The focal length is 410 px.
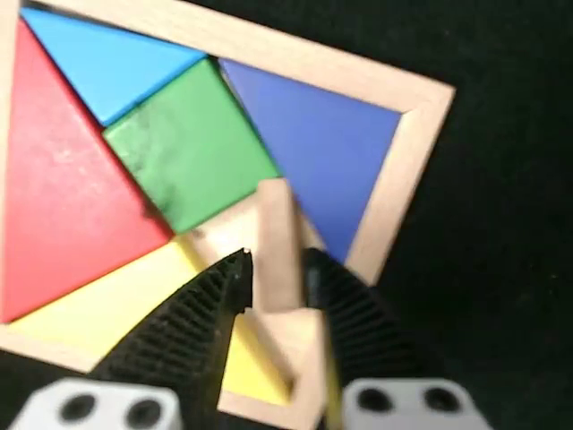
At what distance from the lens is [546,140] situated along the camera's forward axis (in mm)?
113

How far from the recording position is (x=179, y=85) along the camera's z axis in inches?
4.37

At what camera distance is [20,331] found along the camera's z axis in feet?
0.465

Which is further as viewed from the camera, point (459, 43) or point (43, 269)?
point (43, 269)

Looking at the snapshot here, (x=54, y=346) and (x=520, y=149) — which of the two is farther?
(x=54, y=346)

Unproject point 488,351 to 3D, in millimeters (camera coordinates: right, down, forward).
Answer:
(69, 48, 137)

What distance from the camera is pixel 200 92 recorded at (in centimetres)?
11.1

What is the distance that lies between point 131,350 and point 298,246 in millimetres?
55

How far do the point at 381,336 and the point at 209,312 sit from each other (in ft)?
0.137

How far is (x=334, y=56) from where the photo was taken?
0.107 meters

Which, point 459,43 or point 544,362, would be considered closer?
point 459,43

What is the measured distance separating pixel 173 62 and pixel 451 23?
0.241ft

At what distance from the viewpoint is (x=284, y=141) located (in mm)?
115

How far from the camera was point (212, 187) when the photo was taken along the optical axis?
11.9 centimetres

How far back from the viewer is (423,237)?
0.410ft

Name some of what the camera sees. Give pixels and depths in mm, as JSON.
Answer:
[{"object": "red triangle", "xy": [64, 196], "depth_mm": 124}, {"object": "green square", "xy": [189, 157], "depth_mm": 117}, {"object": "dark blue triangle", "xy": [322, 152], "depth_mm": 115}, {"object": "tray", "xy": [397, 170], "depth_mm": 115}, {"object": "yellow triangle", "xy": [107, 309], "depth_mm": 137}, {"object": "light blue triangle", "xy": [107, 57], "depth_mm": 110}]

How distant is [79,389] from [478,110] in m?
0.116

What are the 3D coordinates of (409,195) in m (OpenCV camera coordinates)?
(0.038, -0.004, 0.119)
